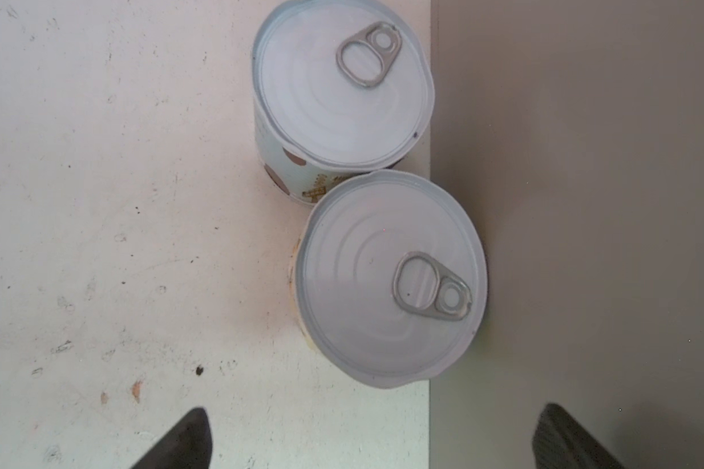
How far are the fingers' ends from the spotted can @ (340, 93)?
11.3 cm

Along the gripper's axis, how far is the plain can @ (391, 278) ahead of the jaws?
5.7 cm

how far is the plain can @ (391, 278) off the gripper centerline, left or right?
1.0 cm to the right

